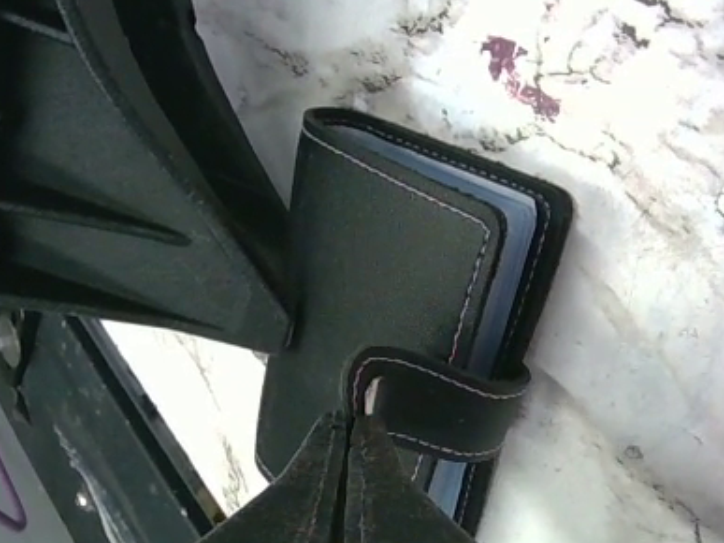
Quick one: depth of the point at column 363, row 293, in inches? 7
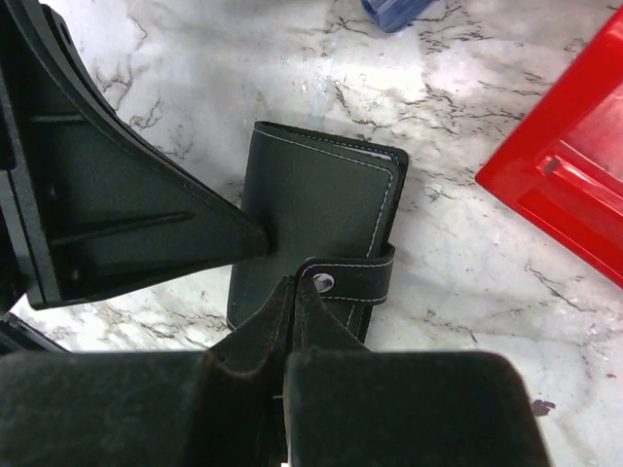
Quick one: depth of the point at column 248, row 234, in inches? 6
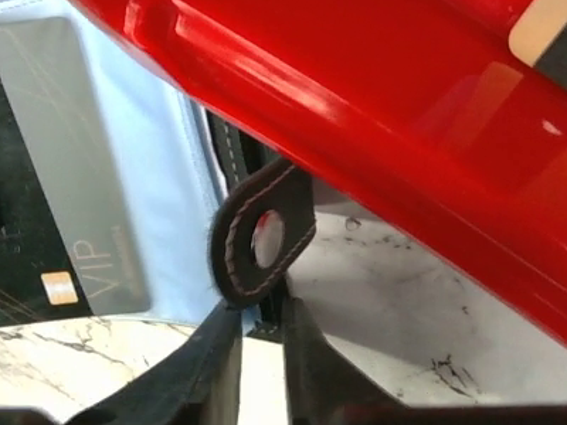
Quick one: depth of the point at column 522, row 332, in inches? 5
